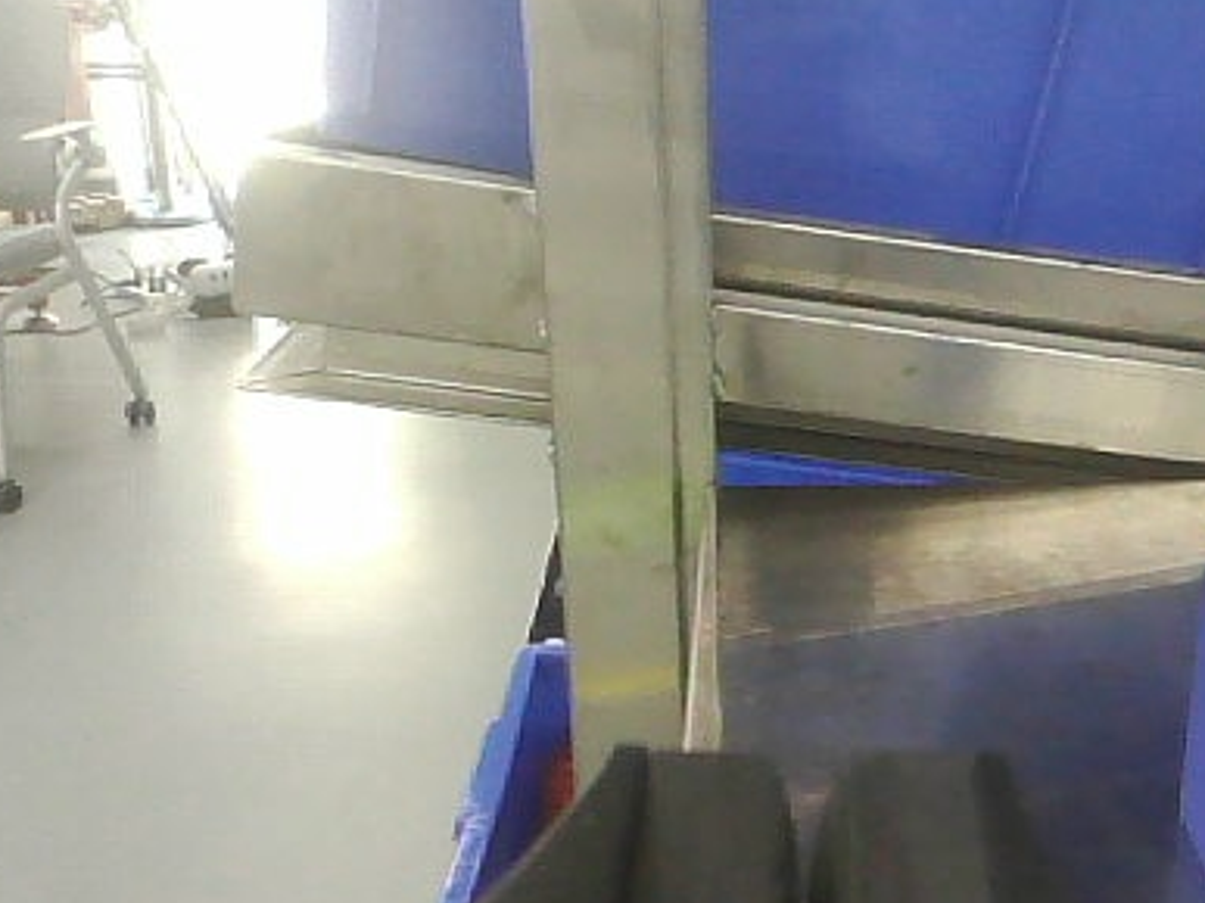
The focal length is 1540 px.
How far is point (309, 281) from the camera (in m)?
0.616
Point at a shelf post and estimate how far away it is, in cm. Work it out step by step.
Pixel: (618, 284)
Endpoints: (545, 302), (710, 296)
Apparent size = sqrt((710 - 545)^2 + (302 - 296)^2) = 165 px
Physical size: about 6.1 cm
Depth = focal length * physical size / apparent size = 1540 * 6.1 / 165 = 56.9 cm
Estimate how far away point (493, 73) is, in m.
0.632
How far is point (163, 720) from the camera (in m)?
1.878
